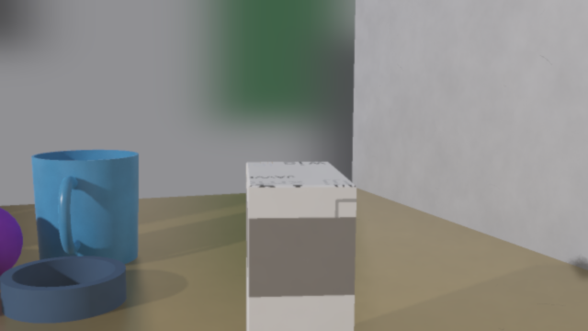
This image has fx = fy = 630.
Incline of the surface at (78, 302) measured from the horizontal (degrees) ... 90 degrees
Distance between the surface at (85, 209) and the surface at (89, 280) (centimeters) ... 7.0 cm
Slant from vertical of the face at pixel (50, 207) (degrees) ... 2 degrees
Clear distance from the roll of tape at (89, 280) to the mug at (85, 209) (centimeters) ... 1.3 cm
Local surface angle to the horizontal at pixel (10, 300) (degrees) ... 90 degrees
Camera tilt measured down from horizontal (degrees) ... 7 degrees
